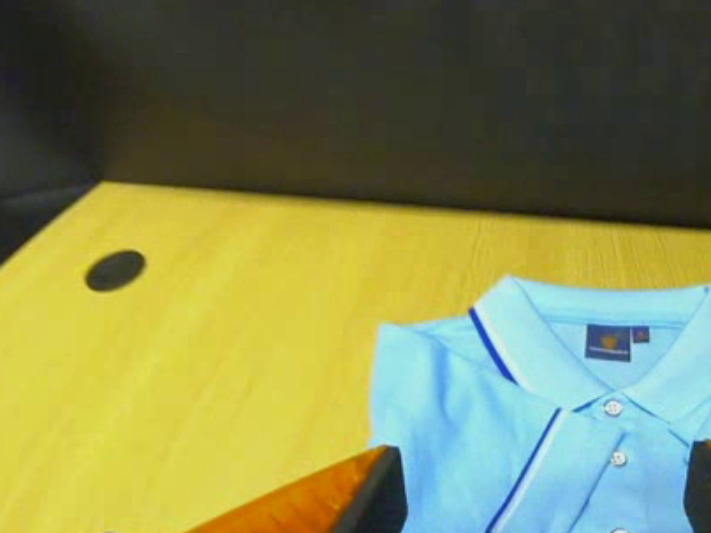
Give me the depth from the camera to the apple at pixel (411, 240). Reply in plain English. This image doesn't seem to have an apple in it.
